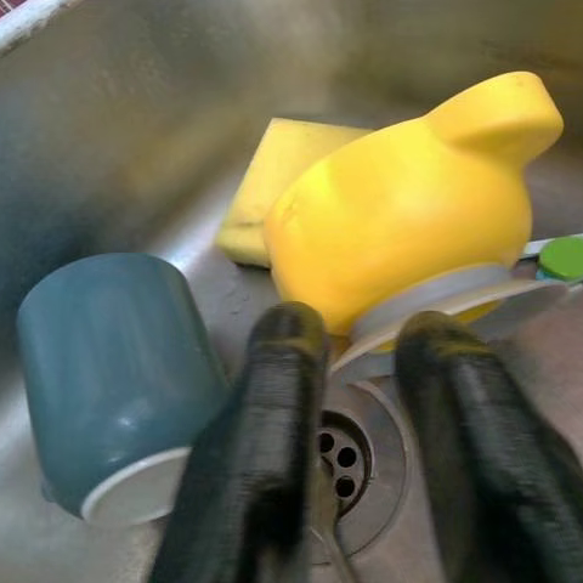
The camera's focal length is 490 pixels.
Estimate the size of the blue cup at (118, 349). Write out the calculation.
Physical size ≈ 10.9 cm
Edges: (100, 255), (151, 518)
Apparent size = √((151 − 100)² + (518 − 255)²) = 268 px
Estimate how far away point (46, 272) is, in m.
0.233
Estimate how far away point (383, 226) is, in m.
0.155
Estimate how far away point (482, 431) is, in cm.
6.3
